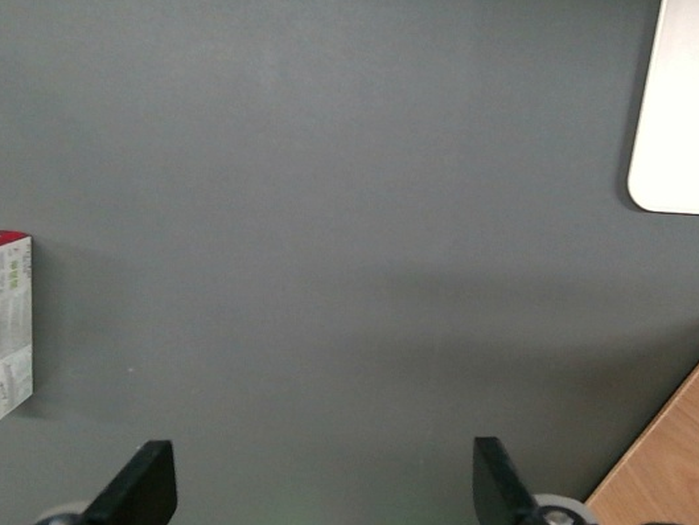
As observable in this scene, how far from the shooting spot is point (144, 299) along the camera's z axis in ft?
2.051

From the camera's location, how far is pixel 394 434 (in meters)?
0.652

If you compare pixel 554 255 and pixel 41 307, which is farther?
pixel 41 307

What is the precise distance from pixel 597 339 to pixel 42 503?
30.38 inches

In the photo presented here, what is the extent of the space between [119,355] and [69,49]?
0.356m

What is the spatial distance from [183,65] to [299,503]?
22.17 inches

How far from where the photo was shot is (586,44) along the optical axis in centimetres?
53.2

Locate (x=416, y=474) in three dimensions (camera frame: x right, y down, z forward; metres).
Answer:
(0.089, 0.279, 0.664)

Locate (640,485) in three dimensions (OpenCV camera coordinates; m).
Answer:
(0.339, 0.260, 0.580)

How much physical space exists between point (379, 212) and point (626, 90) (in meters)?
0.291

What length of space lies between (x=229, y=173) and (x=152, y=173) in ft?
0.289

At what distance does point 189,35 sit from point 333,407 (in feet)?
1.513

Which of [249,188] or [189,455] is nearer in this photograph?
[249,188]

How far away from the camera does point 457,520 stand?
2.225 feet

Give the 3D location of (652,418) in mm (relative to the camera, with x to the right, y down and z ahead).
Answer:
(380, 196, 627)

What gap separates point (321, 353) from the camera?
0.630 metres

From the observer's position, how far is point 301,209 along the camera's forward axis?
58.8cm

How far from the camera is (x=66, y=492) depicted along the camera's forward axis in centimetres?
69.9

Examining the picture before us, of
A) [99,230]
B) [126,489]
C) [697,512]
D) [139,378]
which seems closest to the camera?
[126,489]

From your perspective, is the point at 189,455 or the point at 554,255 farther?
the point at 189,455

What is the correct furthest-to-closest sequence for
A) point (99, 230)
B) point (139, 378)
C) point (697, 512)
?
point (139, 378)
point (99, 230)
point (697, 512)

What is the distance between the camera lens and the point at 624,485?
59.9 cm

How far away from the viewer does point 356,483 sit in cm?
67.2
